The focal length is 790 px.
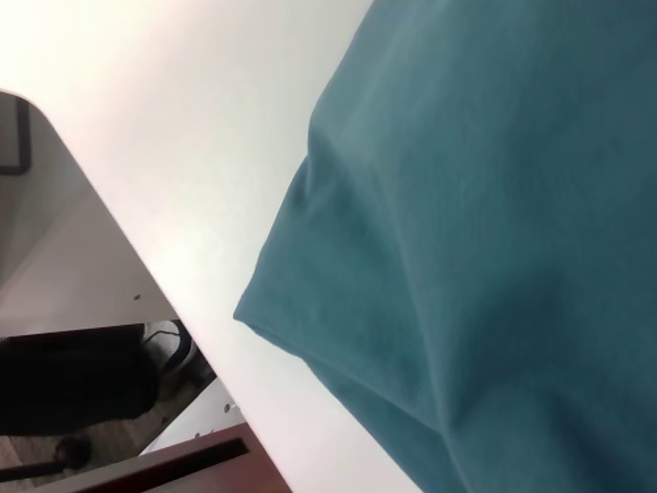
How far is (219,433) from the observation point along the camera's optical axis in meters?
0.71

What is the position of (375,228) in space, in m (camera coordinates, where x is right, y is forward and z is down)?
(0.015, 0.252, -0.006)

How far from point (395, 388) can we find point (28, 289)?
0.53 metres

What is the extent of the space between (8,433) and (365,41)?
0.85 meters

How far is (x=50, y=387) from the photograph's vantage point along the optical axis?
997 millimetres

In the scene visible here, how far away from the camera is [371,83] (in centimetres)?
25.6

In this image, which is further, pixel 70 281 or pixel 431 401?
pixel 70 281

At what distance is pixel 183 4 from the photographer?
0.31 meters

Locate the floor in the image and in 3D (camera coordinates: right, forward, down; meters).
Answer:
[5, 454], at (-0.557, 1.413, 0.360)

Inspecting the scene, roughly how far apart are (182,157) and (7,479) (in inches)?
45.92

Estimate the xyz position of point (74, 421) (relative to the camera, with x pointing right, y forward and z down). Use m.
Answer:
(-0.325, 1.043, 0.224)

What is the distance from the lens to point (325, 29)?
0.28m

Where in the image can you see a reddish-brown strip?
(132, 487)

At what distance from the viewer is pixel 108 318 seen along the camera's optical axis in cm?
82.0

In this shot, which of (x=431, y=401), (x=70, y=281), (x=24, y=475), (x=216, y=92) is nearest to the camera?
(x=431, y=401)

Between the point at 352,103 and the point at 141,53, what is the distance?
0.353 ft

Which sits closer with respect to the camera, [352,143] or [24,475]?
[352,143]

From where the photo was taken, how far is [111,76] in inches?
13.06

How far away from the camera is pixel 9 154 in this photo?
0.66 metres
